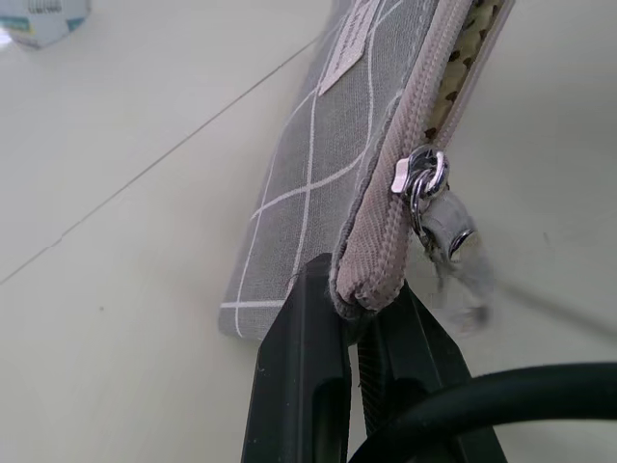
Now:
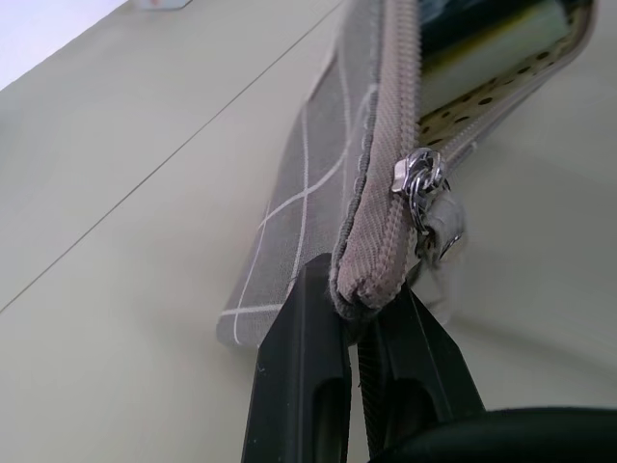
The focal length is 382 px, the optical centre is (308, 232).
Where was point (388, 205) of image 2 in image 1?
moved
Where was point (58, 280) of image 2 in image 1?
[142, 191]
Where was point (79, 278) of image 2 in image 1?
[163, 192]
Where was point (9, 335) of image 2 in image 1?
[97, 237]
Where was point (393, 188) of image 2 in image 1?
moved
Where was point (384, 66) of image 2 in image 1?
moved
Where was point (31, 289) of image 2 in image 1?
[116, 198]
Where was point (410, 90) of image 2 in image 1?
moved
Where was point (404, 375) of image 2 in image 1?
on the gripper
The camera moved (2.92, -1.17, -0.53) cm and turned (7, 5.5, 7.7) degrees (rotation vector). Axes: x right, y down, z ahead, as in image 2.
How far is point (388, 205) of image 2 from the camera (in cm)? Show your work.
Match in image 1: it moved, so can't triangulate
Estimated depth: about 6.7 cm
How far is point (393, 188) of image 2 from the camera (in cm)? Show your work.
Match in image 1: it moved, so can't triangulate
Estimated depth: about 6.8 cm
